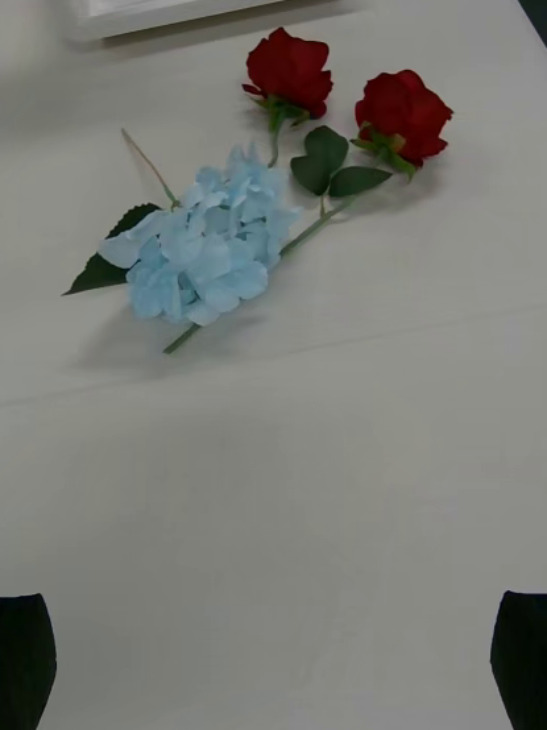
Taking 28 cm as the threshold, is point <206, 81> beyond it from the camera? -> Yes
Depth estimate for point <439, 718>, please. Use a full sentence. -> The camera is separated from point <439, 718> by 32.5 cm.
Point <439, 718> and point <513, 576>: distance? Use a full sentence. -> The actual distance between point <439, 718> and point <513, 576> is close to 10.1 cm.
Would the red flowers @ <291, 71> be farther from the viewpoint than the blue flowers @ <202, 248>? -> Yes
